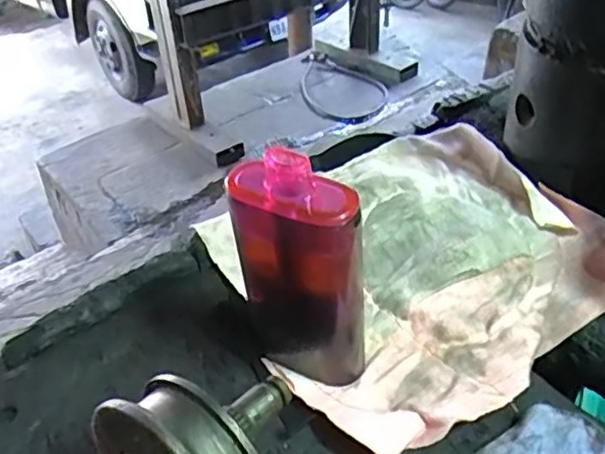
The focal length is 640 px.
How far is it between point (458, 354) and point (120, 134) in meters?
2.662

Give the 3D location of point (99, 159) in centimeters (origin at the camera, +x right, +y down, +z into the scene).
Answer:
(-80.5, -26.7, 253.0)

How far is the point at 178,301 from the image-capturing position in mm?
295

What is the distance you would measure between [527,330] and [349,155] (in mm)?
141

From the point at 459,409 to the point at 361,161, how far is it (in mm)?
156

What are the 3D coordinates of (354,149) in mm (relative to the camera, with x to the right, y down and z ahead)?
(29, -43, 357)

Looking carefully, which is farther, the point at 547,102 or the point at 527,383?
the point at 547,102

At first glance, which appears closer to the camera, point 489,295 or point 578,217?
point 489,295

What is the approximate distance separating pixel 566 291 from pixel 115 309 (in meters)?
0.203

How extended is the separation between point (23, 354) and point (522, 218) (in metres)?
0.236

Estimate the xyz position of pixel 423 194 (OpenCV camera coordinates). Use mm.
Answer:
(62, -16, 323)

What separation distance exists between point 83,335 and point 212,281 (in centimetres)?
6.3

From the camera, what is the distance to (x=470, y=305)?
0.274 metres

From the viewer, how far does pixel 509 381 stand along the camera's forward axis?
0.799 ft

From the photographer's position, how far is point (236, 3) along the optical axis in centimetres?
213.9

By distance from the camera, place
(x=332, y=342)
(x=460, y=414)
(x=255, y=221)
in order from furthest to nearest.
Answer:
(x=332, y=342) → (x=460, y=414) → (x=255, y=221)

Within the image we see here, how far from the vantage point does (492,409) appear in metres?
0.236

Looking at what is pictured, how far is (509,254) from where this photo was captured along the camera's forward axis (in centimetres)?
28.3

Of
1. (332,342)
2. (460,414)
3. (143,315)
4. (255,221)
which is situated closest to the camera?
(255,221)

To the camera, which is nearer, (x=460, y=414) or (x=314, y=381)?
(x=460, y=414)

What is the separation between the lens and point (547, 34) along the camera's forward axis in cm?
27.4

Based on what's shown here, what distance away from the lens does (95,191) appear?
2.497 meters

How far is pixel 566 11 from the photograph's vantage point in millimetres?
260
